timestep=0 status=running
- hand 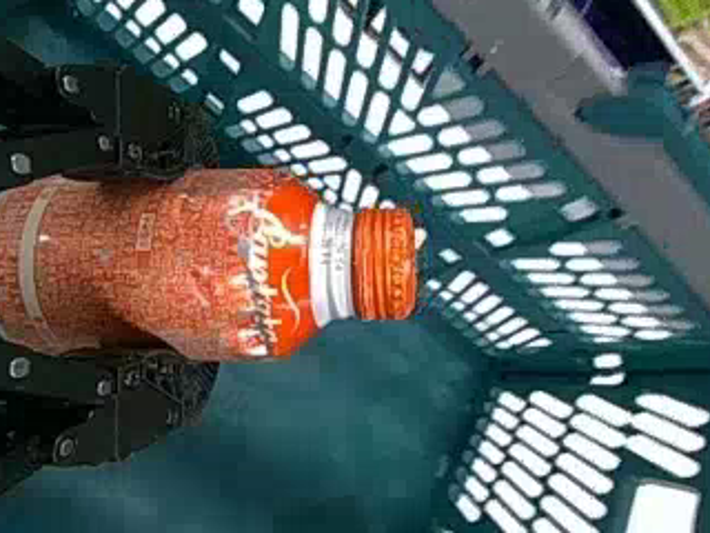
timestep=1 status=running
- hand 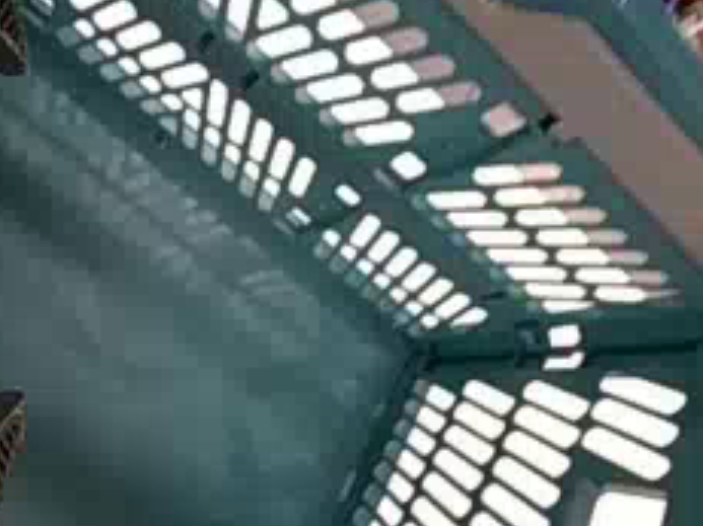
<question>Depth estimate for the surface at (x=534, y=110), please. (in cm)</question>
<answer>22.6 cm.</answer>
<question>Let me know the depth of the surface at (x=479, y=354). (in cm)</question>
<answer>38.2 cm.</answer>
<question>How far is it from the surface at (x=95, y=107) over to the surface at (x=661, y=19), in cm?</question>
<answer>27.0 cm.</answer>
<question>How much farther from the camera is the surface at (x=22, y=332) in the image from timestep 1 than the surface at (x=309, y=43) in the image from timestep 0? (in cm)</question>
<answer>8.1 cm.</answer>
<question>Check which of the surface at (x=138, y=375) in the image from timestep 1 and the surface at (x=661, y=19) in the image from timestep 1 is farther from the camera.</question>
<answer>The surface at (x=138, y=375) in the image from timestep 1.</answer>
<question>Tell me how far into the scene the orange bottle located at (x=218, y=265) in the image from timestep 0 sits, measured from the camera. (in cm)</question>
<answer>13.7 cm.</answer>
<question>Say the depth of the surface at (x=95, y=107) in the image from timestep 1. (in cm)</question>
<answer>33.9 cm.</answer>
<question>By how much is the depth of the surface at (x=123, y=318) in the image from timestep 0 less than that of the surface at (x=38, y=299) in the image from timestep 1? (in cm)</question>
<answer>15.8 cm.</answer>
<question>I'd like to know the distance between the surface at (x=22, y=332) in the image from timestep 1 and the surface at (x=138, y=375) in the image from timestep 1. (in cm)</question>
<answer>6.1 cm.</answer>
